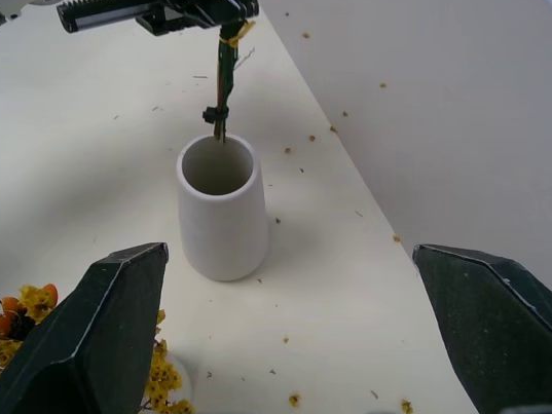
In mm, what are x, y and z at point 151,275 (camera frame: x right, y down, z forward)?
(-28, 16, 91)

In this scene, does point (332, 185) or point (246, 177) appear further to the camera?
point (332, 185)

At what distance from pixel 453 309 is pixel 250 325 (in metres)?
0.288

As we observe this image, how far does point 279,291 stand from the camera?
0.375 metres

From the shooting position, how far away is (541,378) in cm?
6.4

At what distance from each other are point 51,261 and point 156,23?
0.251 m

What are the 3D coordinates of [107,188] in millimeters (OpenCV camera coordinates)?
(-171, -19, 406)

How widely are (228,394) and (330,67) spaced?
39.7 cm

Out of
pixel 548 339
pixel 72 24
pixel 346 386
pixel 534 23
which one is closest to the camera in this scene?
pixel 548 339

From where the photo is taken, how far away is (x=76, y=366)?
57 mm

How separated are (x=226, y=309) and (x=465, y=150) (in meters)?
0.324

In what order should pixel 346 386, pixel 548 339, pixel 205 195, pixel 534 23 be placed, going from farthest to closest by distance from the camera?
1. pixel 534 23
2. pixel 346 386
3. pixel 205 195
4. pixel 548 339

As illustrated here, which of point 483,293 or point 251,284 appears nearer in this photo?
point 483,293

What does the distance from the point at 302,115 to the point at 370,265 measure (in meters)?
0.194

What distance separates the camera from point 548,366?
63 mm

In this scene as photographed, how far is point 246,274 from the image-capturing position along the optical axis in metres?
0.371

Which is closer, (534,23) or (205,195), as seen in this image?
(205,195)

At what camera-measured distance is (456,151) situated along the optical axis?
0.473 m

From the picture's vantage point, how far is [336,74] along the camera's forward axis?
1.690 ft

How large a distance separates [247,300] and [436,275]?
28.6 centimetres

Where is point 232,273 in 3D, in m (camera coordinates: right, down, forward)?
(-0.038, 0.059, 0.357)

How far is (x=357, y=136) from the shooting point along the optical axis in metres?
0.472

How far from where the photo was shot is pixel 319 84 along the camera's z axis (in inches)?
19.87
